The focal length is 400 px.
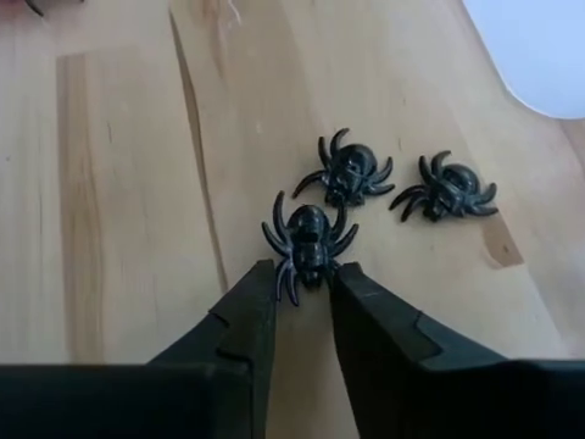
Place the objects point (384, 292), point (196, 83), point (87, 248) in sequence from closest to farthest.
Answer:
point (384, 292), point (87, 248), point (196, 83)

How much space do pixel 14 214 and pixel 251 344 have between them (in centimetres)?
9.7

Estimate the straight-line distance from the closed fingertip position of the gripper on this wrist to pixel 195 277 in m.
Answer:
0.032

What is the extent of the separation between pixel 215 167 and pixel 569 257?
0.359ft

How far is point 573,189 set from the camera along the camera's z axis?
12.8cm

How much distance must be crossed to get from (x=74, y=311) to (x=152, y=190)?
0.135ft

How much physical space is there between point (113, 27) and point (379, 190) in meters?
0.116

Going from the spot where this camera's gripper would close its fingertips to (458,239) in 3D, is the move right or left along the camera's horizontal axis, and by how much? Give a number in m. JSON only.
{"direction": "right", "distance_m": 0.045}

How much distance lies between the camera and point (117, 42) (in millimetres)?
143

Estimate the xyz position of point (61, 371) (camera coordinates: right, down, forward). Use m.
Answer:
(-0.020, 0.013, 0.034)

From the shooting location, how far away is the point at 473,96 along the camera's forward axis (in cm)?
14.1

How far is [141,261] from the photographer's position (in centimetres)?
11.2

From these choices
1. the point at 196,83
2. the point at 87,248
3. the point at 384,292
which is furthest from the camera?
the point at 196,83

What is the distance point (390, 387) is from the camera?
6.9cm

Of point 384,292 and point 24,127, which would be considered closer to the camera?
point 384,292

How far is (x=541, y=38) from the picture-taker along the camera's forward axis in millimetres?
152

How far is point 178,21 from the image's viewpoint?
0.149 meters

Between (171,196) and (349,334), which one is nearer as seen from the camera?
(349,334)

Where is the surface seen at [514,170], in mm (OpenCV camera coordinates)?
(71, -16, 130)

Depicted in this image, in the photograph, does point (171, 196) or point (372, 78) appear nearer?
point (171, 196)

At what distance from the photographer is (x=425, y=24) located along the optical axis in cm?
15.3

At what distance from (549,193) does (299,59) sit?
0.094 meters

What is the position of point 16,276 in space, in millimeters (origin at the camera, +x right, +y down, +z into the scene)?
(-79, 16, 109)

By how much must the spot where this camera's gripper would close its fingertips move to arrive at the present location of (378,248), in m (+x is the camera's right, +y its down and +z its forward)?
(0.020, -0.010, 0.008)

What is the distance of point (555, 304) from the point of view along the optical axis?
0.374 ft

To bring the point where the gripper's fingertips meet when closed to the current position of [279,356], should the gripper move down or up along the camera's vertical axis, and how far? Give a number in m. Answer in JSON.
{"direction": "down", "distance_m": 0.018}

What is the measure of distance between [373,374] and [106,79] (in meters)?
0.128
